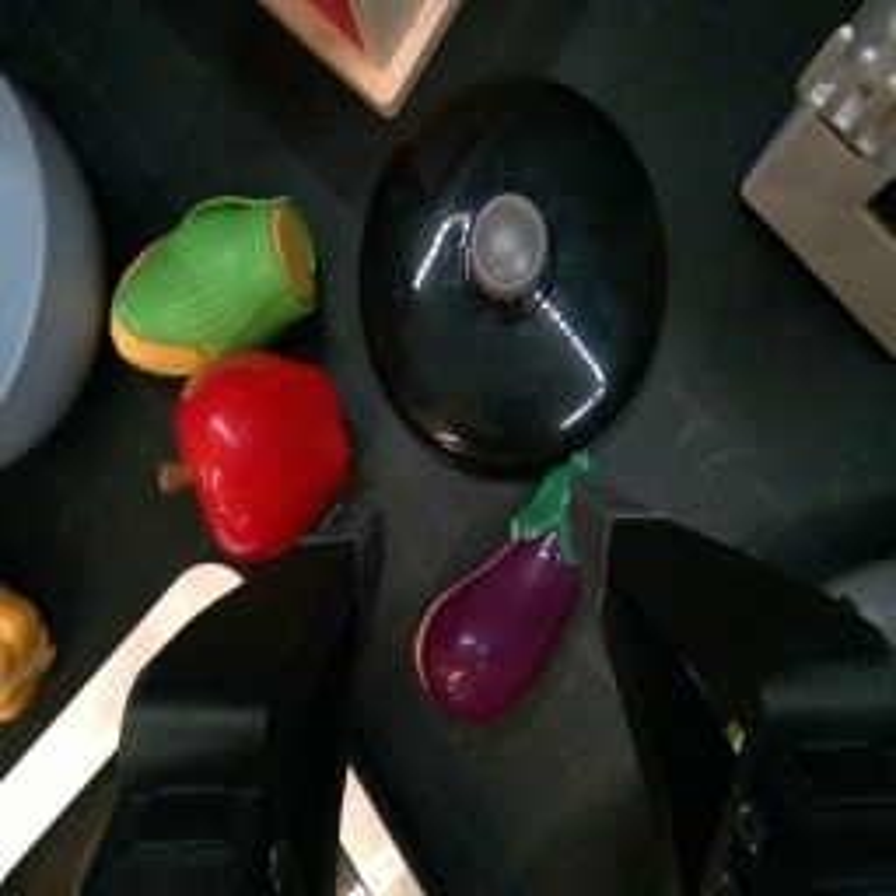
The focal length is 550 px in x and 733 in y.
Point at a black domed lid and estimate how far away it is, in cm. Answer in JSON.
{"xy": [516, 257], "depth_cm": 18.4}
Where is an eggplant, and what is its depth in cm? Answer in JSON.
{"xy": [484, 642], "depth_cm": 17.8}
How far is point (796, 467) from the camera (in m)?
0.192
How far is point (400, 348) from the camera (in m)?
0.203
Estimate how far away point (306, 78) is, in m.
0.226
